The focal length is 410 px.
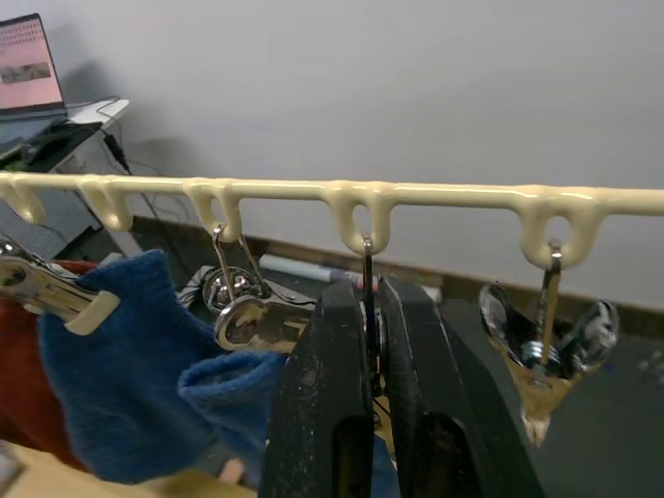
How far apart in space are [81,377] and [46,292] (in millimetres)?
48

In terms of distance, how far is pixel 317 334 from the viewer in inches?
2.94

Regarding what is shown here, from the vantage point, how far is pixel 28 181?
0.15 m

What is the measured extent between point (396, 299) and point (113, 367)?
159 mm

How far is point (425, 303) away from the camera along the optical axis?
3.25 inches

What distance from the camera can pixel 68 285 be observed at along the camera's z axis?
0.16m

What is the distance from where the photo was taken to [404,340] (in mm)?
74

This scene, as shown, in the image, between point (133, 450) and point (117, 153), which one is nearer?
point (133, 450)

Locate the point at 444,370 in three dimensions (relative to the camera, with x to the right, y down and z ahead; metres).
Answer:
(0.018, 0.021, 0.067)

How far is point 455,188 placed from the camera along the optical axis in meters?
0.11

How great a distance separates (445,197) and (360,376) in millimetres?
62

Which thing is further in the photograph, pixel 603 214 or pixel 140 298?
pixel 140 298

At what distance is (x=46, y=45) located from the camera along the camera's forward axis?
0.96 meters

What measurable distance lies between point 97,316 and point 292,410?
0.457 ft

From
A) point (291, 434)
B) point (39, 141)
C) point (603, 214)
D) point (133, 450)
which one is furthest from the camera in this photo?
point (39, 141)

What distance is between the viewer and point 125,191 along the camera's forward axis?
136 millimetres

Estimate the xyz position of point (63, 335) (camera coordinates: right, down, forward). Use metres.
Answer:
(-0.113, 0.038, 0.168)
